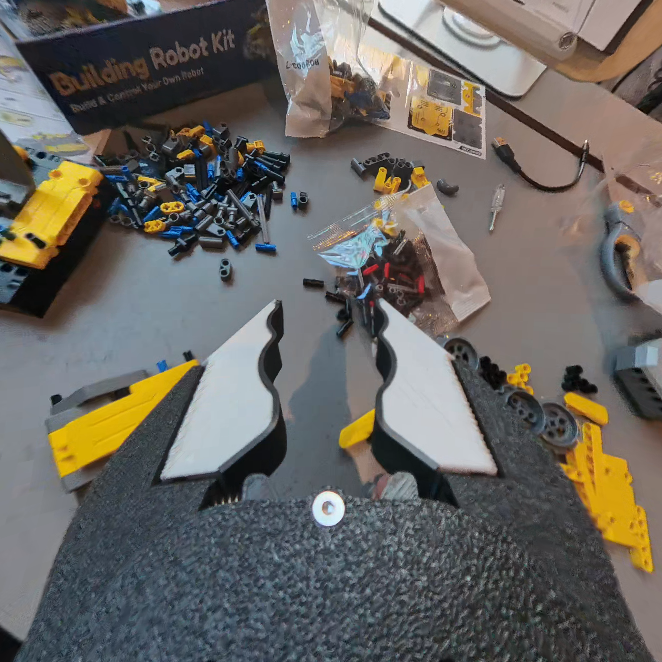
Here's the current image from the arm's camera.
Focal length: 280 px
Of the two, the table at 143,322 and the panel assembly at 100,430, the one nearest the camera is the panel assembly.
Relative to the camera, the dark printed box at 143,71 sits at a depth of 21.3 centimetres.
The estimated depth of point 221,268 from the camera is 20.3 centimetres.
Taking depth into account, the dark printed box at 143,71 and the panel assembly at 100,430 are 26.1 centimetres apart.
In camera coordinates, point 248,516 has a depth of 5.0 centimetres.
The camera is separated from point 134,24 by 19.1 centimetres.
